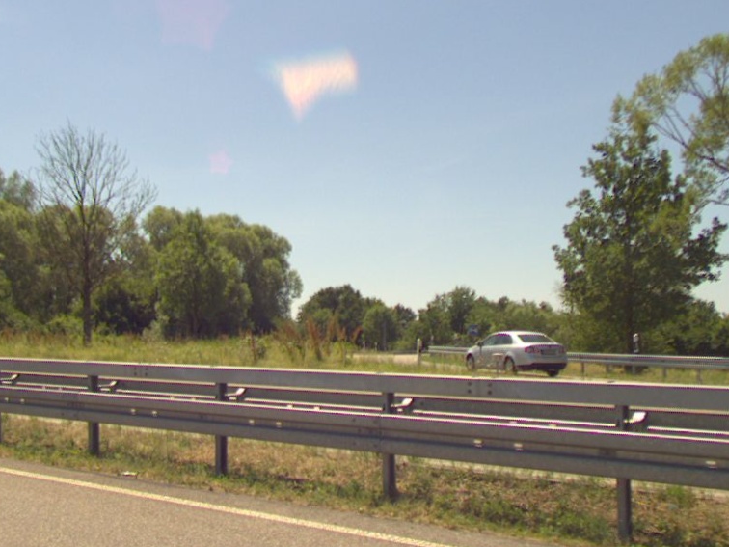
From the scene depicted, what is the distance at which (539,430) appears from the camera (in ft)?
23.1

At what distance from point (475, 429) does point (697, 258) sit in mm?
29293

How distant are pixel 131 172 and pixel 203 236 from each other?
22.9 m

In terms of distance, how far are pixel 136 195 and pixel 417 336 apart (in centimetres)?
1671

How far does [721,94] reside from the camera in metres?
33.2

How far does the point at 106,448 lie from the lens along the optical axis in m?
10.5

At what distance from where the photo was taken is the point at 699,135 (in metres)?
33.2

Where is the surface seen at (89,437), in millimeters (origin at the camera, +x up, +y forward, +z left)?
(-1784, 10441, 3096)

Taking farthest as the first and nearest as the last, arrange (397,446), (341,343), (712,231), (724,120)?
(712,231) → (724,120) → (341,343) → (397,446)

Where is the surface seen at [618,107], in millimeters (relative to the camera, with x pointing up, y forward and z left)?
(4821, 30386, -7469)

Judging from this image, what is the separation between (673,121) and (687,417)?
80.2 ft

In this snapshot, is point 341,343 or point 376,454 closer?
point 376,454

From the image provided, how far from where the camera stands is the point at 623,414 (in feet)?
22.9

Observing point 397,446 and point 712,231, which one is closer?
point 397,446

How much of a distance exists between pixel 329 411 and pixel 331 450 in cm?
152

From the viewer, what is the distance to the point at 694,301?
3610 cm

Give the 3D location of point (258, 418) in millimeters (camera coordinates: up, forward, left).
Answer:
(-1286, 8693, 978)

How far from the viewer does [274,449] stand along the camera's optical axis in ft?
31.6

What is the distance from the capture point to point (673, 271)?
3377 cm

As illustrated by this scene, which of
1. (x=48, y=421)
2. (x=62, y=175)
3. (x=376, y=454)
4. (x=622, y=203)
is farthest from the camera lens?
(x=62, y=175)

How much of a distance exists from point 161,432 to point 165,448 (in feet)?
1.96

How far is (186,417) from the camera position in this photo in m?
9.04

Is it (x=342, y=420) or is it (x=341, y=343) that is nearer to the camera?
(x=342, y=420)
